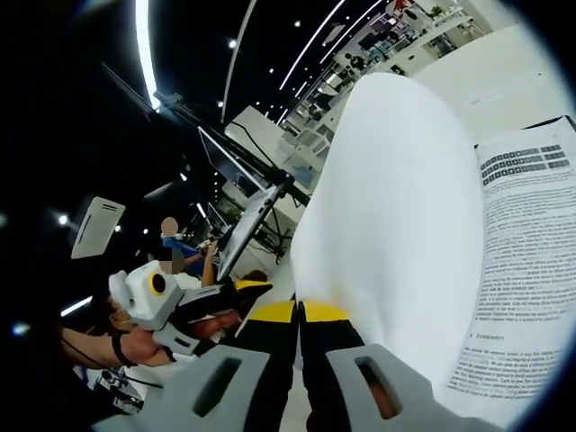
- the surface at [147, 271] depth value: 0.161 m.
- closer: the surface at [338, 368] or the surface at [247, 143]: The surface at [338, 368].
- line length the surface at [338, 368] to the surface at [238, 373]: 0.032 m.
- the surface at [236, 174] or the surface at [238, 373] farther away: The surface at [236, 174].
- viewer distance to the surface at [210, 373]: 0.042 m.
